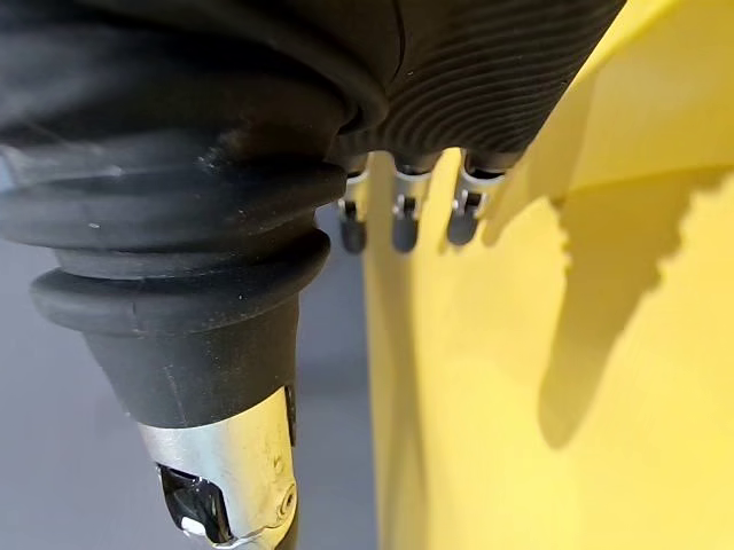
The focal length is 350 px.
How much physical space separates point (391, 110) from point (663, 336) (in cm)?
9.9

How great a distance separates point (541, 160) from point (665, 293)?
0.243 ft

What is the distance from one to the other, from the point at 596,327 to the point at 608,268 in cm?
2.1

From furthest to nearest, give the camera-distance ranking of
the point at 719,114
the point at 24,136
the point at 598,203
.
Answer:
the point at 598,203 > the point at 719,114 > the point at 24,136

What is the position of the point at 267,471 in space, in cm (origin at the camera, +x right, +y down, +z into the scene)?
(-2.3, 4.7, 8.9)

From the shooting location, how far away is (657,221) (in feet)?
0.325

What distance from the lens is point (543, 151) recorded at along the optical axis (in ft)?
0.478

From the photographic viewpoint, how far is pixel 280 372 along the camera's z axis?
8.0 cm

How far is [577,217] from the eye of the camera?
0.128m

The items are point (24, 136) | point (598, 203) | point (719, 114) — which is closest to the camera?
point (24, 136)

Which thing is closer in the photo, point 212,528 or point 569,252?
point 212,528

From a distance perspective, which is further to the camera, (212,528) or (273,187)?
(212,528)

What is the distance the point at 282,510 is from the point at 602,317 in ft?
0.390

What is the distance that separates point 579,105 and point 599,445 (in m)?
0.122

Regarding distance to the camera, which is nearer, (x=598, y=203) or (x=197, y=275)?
(x=197, y=275)

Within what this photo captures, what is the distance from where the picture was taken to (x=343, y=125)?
6.5 cm

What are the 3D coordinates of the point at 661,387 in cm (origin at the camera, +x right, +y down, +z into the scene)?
(8.7, 2.8, 9.9)

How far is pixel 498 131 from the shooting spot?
3.16 inches

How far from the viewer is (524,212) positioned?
157mm

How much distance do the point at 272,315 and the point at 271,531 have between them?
66 millimetres

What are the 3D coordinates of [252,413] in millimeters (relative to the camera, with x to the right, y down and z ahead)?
(-24, 28, 78)

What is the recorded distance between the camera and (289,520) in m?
0.101

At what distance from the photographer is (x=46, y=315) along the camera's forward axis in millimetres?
61
